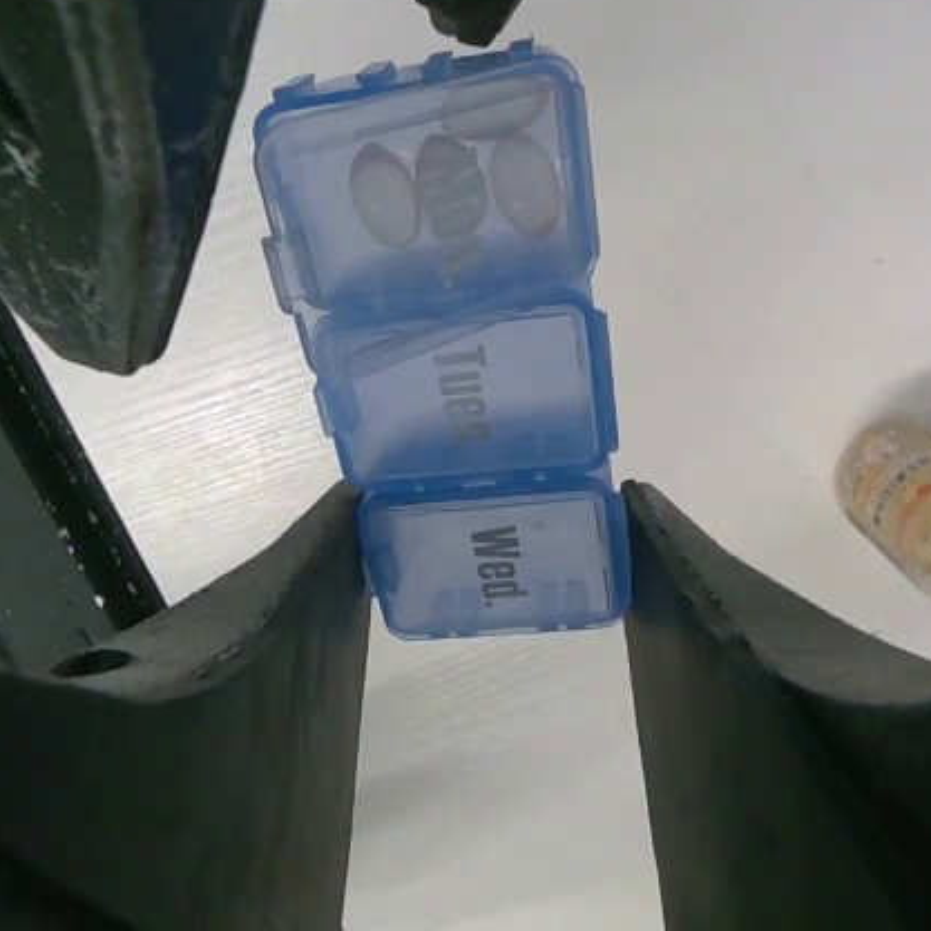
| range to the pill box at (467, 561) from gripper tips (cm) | 2 |
